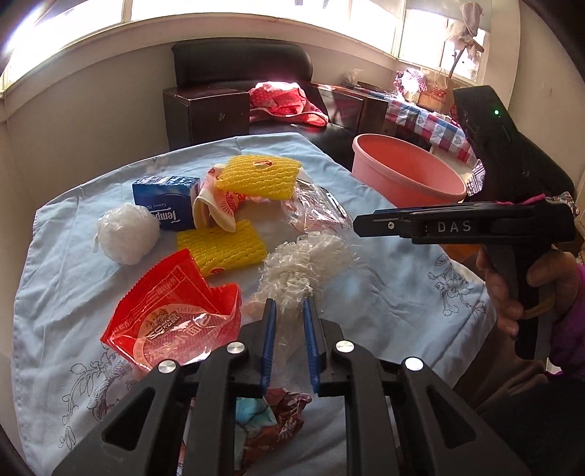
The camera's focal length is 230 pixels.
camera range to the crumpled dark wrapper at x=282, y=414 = 9.3 centimeters.
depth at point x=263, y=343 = 8.1 centimeters.
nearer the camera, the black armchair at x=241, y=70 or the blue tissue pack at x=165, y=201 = The blue tissue pack.
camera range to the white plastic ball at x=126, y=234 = 15.4 centimeters.
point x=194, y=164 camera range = 31.7 centimeters.
